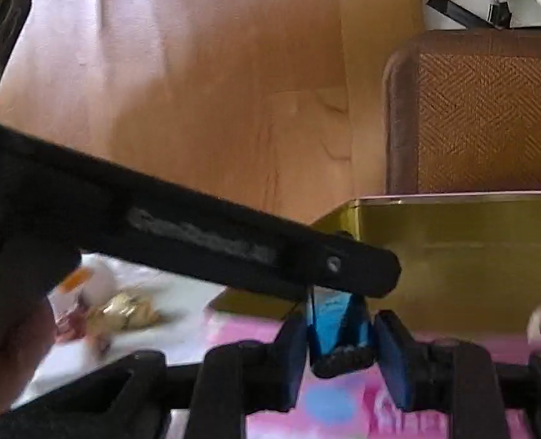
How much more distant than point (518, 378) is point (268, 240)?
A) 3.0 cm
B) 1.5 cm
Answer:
A
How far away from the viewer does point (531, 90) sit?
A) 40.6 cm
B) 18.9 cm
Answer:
A
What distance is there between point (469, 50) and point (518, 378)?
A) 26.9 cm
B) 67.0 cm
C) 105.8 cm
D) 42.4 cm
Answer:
D
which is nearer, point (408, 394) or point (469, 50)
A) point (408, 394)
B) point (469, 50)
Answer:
A
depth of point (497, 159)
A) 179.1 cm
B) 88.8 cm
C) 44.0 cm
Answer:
C
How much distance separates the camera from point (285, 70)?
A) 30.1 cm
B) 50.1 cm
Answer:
B
